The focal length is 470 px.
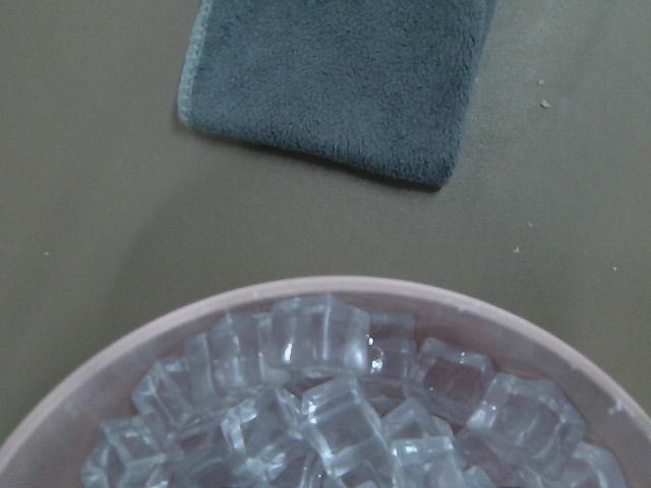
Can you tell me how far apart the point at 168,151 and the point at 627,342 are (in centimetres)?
22.8

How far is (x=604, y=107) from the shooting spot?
22.0cm

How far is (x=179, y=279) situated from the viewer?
210mm

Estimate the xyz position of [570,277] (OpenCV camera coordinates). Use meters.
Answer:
(0.112, 0.016, 0.217)

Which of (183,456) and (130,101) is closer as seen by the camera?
(183,456)

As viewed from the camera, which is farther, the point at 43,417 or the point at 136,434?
the point at 136,434

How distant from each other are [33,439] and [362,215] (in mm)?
146

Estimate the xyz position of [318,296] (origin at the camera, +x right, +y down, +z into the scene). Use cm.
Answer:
(-0.2, 1.6, 13.7)

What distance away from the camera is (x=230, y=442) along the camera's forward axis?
149mm

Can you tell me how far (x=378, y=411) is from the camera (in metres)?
0.16

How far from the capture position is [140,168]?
21.1cm

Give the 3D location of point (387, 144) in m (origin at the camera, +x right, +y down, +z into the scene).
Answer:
(0.026, -0.042, 0.203)

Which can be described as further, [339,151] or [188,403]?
[339,151]

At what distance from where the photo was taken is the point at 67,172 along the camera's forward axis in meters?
0.21

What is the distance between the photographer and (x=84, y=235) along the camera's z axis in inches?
8.25

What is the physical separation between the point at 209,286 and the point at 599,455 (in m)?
0.16

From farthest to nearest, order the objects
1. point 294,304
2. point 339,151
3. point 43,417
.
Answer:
point 339,151 > point 294,304 > point 43,417

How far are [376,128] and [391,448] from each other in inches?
5.00

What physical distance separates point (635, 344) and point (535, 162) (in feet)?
0.32

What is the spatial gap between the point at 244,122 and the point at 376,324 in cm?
10.7

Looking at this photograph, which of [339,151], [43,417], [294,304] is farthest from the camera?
[339,151]

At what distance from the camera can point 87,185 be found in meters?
0.21

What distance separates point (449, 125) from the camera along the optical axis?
20.1cm
